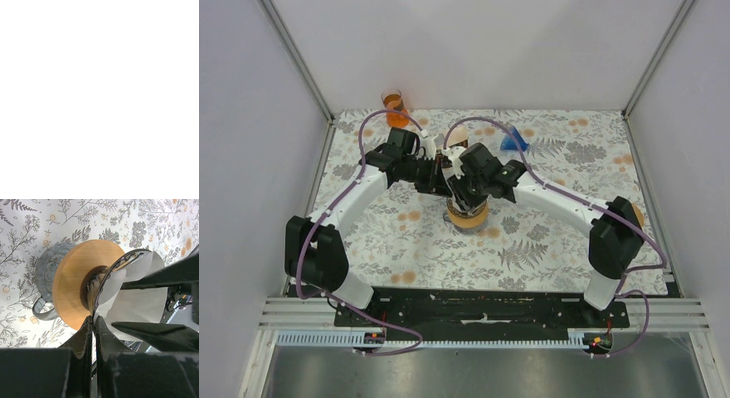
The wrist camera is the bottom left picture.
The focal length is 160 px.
Query: Need depth of point (x=197, y=379) from the camera. I need it in metres. Format: JSON
Result: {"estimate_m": 0.030}
Query: Which has the larger distance to the camera, point (x=166, y=326) or the dripper at (x=75, y=278)? Format: JSON
Result: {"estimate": "dripper at (x=75, y=278)"}
Query: Find the distance between point (x=143, y=325) and the camera. I need it in metres. Format: JSON
Result: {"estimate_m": 0.151}
Query: Judging from the image, how far is point (x=143, y=325) from the dripper at (x=75, y=278), in metres? Format: JSON
Result: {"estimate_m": 0.088}
Query: Along the viewing direction, how far away is point (x=119, y=298), in metres? Format: JSON
Result: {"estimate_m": 0.199}
Query: What distance is there between point (x=33, y=366) and point (x=197, y=379), in metres? Format: JSON
Result: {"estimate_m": 0.031}
Query: Which of these is closer to the viewer: point (x=30, y=212) or point (x=33, y=366)? Format: JSON
Result: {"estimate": "point (x=33, y=366)"}
Query: From this vantage point, how far off is point (x=8, y=320), in metres? Format: JSON
Result: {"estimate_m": 0.250}
